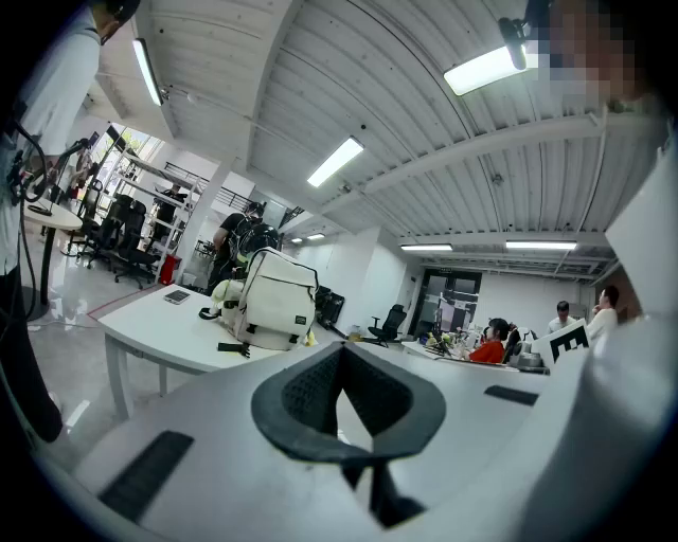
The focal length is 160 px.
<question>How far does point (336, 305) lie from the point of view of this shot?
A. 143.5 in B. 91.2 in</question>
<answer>A</answer>
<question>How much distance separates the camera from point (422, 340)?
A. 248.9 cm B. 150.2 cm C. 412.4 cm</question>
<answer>B</answer>
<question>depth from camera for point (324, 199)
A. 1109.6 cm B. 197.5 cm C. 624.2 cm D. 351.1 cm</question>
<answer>D</answer>
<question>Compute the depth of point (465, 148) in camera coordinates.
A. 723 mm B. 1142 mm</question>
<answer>B</answer>
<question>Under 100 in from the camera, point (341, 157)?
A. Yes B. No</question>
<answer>A</answer>
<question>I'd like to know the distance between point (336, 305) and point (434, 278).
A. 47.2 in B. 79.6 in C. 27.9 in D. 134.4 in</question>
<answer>D</answer>
